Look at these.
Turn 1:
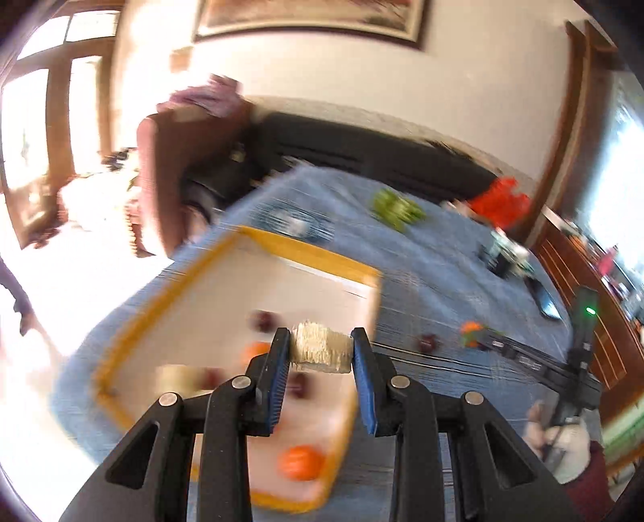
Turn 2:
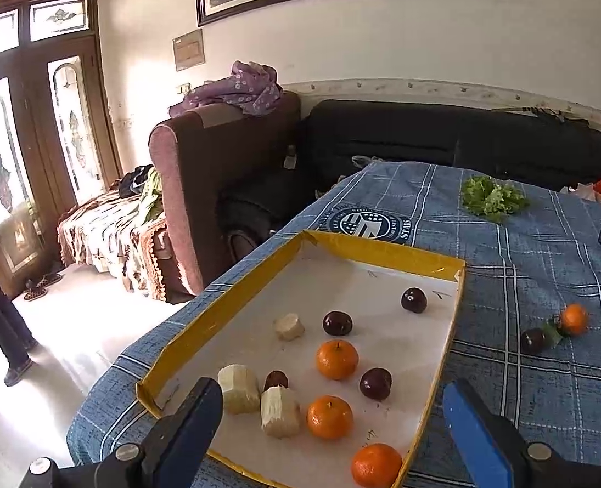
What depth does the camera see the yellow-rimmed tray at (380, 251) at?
42.7 centimetres.
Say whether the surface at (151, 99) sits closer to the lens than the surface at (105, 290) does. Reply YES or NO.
NO.
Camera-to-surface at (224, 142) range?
145.8 centimetres.
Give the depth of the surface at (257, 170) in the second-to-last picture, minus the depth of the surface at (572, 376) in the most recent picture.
127.5 centimetres.
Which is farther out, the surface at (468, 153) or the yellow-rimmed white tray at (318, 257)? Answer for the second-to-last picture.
The surface at (468, 153).
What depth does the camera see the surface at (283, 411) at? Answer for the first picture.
20.8 centimetres.
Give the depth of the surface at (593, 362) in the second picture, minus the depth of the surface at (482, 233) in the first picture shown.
-39.0 centimetres.
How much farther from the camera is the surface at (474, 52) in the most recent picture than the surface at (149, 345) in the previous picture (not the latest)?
117.6 centimetres.
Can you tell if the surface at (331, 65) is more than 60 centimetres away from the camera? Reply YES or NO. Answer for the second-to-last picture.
YES.
